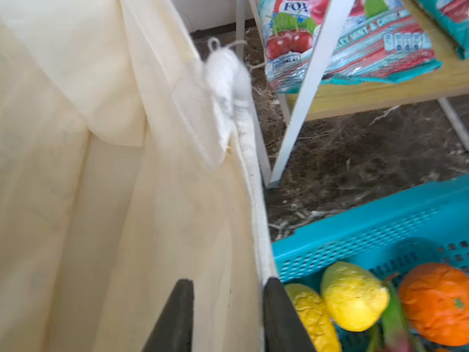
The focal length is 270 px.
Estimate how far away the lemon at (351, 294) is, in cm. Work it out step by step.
True size ≈ 5.3 cm
Edges: (333, 319), (369, 272)
Size in the image = sqrt((369 - 333)^2 + (319 - 272)^2) = 59 px
Distance = focal length * true size / size in the image = 270 * 5.3 / 59 = 24.3 cm
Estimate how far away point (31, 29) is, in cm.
15.9
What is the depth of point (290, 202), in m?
0.340
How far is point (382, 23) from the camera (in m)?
0.200
